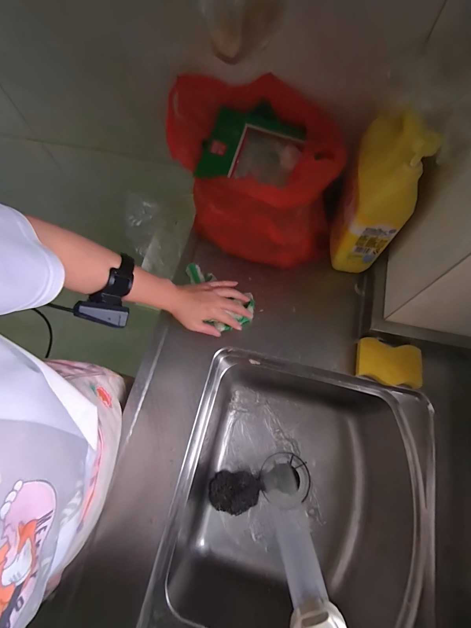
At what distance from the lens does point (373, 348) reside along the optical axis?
51.1 centimetres

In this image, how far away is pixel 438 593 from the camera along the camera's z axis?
1.432ft

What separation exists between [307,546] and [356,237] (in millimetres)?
594

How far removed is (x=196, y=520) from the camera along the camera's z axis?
1.903ft

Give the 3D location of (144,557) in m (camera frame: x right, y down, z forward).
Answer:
(-0.180, 0.482, 0.567)

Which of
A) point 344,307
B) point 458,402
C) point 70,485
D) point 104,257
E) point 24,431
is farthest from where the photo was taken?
point 458,402

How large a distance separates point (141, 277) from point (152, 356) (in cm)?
16.9

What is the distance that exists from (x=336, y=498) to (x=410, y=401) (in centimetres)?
30.0

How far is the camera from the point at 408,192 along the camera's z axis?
1.275 ft

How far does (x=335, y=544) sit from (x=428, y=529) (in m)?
0.23

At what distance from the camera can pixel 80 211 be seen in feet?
3.34

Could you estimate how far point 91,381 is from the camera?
17.96 inches

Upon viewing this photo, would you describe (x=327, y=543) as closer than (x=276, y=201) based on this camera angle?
No

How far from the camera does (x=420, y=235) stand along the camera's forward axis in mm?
454

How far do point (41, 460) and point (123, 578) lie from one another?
0.52 metres

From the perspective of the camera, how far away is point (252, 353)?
0.55m

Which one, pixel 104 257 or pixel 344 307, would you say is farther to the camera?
pixel 344 307

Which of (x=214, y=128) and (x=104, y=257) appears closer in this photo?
(x=104, y=257)

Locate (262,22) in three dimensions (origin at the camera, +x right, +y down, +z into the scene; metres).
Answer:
(0.030, -0.323, 0.318)

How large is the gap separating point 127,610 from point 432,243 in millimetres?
838

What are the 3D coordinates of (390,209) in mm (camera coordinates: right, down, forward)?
(224, -152, 415)

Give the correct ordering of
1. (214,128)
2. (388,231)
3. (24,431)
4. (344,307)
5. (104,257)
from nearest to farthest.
(24,431) < (104,257) < (388,231) < (214,128) < (344,307)

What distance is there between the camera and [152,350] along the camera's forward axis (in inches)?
21.43
